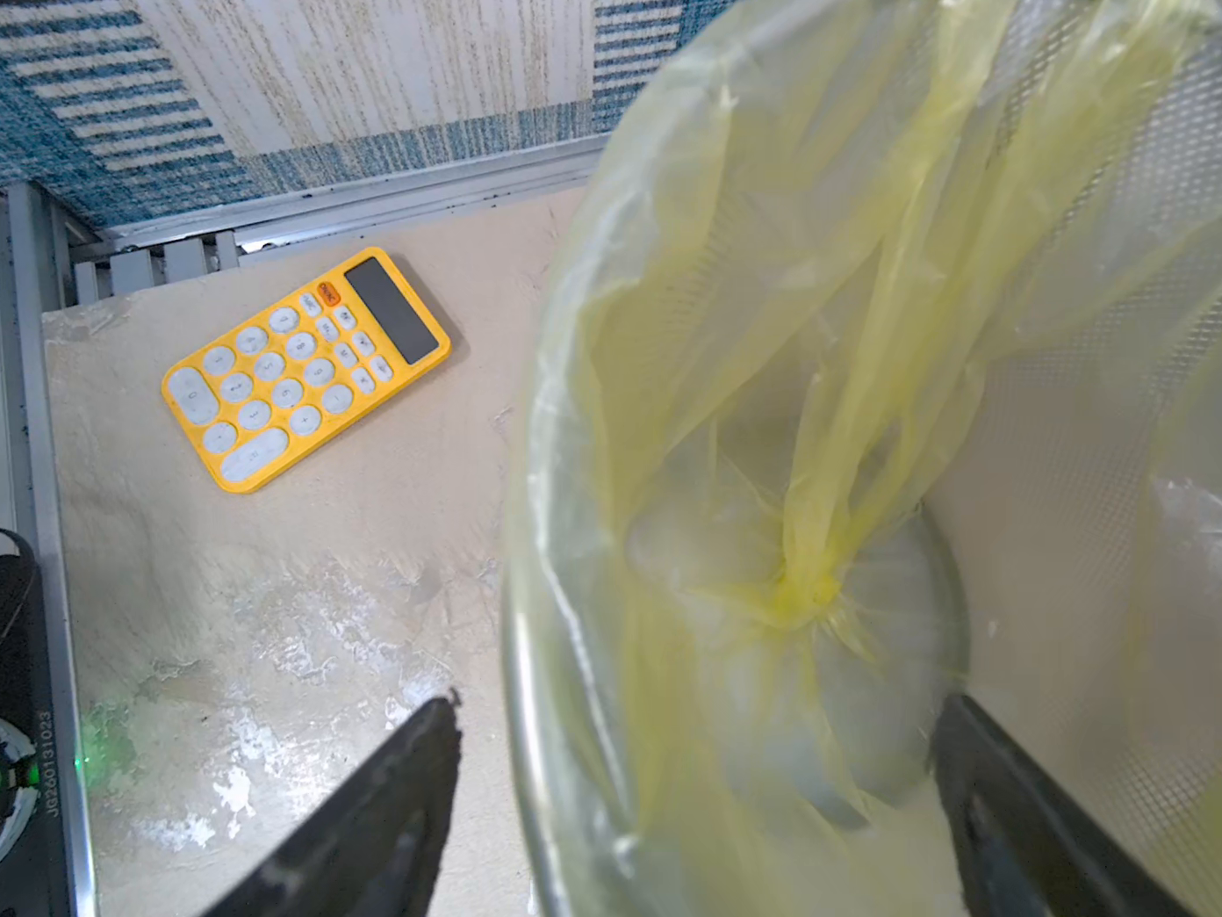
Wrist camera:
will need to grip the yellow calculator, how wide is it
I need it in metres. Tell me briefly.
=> My estimate is 0.085m.
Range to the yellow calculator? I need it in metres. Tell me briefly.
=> Depth: 0.346m.
